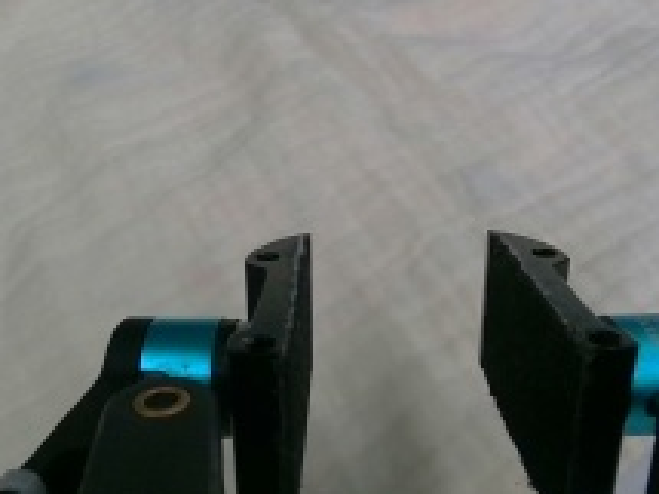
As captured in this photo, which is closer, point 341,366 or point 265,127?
point 341,366

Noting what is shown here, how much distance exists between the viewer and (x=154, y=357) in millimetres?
78

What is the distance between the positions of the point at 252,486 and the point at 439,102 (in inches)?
5.44

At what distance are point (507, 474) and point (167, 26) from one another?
0.170 m

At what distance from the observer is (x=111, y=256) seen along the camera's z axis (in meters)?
0.167

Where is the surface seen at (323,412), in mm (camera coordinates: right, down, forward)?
(-1, 35, 140)

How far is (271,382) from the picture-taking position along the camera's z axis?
72mm

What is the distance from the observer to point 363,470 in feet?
0.436

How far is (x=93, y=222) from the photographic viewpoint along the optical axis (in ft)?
0.570

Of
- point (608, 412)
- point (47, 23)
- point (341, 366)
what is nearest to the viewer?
point (608, 412)

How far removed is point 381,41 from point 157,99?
0.070 m

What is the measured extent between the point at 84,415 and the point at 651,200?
0.145 m

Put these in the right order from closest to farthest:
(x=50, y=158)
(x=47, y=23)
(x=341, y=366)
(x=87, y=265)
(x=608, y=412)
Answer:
(x=608, y=412)
(x=341, y=366)
(x=87, y=265)
(x=50, y=158)
(x=47, y=23)

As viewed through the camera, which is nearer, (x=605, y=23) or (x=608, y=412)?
(x=608, y=412)

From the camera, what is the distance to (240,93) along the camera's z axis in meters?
0.197

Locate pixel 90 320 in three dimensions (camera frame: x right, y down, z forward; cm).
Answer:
(-5.7, 1.7, 15.7)

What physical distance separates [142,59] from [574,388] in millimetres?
177

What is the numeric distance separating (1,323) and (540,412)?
130 millimetres

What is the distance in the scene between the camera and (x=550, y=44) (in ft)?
0.657

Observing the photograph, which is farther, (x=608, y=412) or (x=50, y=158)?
(x=50, y=158)

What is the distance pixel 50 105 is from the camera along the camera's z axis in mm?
200

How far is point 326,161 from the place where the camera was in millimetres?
180

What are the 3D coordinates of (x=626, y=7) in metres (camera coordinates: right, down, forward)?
(0.092, -0.074, 0.208)
